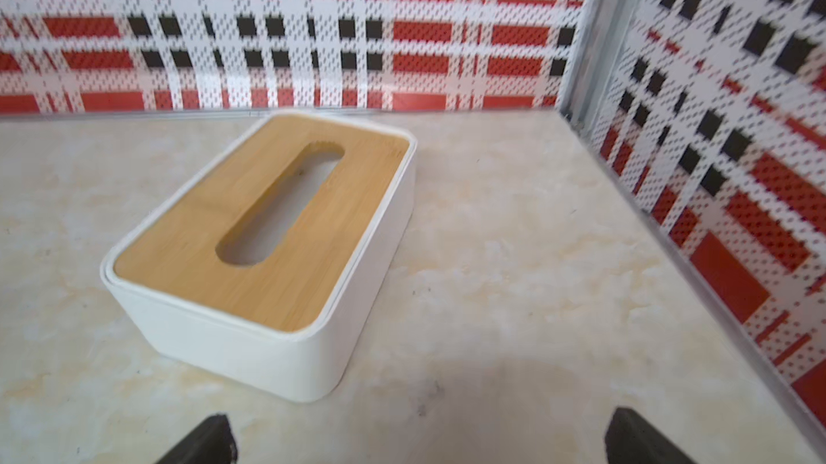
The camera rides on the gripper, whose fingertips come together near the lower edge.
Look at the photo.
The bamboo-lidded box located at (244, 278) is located 13.0 centimeters from the end effector's fingertips.
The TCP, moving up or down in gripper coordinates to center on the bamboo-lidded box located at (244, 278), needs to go 2.1 centimeters down.
